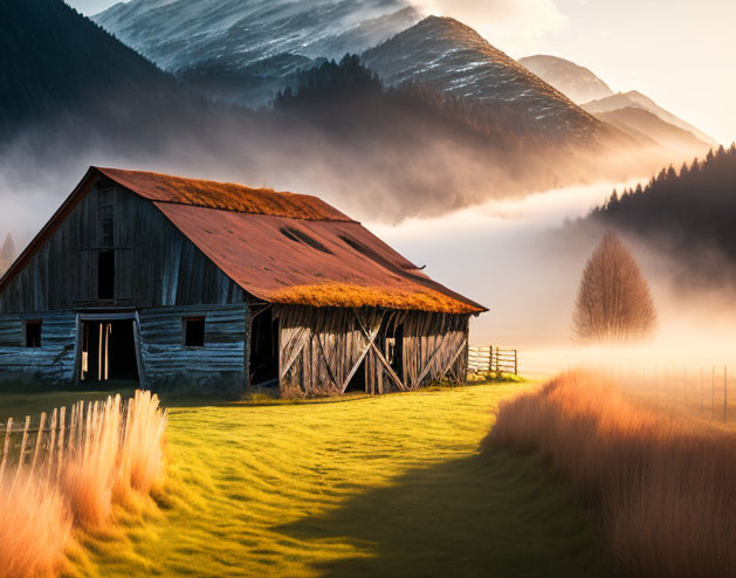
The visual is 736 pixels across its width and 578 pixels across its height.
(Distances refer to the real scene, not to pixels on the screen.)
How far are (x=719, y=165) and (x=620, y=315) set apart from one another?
80.5 ft

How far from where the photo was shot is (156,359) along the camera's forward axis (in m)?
25.6

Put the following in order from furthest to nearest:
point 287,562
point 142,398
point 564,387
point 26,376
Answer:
point 26,376
point 564,387
point 142,398
point 287,562

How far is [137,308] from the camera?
85.8 ft

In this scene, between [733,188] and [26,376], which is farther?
[733,188]

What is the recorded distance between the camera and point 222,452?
1256cm

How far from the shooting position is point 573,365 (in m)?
26.0

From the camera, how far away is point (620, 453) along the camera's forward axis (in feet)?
29.6

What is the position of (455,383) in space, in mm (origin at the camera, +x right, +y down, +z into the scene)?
(3867, 4184, 32061)

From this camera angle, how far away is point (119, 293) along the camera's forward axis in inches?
1042

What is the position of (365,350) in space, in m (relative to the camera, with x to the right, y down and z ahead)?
(-0.10, 2.28, 26.70)

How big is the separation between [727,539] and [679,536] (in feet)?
1.31

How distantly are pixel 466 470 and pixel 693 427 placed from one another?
11.6 ft

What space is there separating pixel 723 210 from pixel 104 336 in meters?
55.8

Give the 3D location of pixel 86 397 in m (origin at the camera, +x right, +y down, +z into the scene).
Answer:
(-9.38, 3.60, 23.55)

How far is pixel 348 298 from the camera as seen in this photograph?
25.3m

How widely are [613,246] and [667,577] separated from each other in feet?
163

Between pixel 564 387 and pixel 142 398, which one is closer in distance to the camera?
pixel 142 398

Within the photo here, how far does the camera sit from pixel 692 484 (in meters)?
6.91

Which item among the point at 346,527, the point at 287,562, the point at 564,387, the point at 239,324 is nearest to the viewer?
the point at 287,562

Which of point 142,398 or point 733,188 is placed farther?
point 733,188

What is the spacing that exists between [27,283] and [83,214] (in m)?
4.10

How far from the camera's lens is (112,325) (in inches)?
1204
